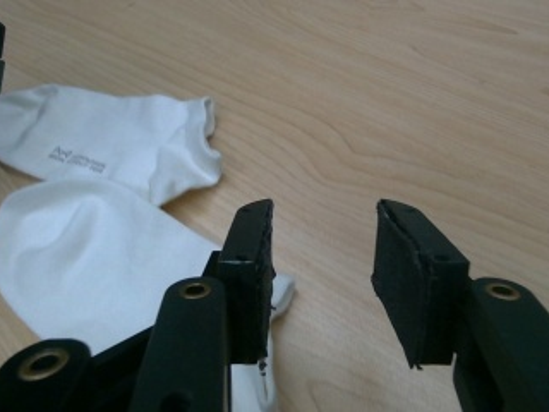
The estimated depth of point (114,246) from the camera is 7.7 inches.
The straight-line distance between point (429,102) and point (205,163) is 5.7 inches.
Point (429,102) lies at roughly 9.0 inches from the camera.
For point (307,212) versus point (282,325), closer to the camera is point (282,325).
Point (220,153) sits 8.2 inches from the camera.
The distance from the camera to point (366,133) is 8.8 inches.
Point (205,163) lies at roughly 8.4 inches from the camera.
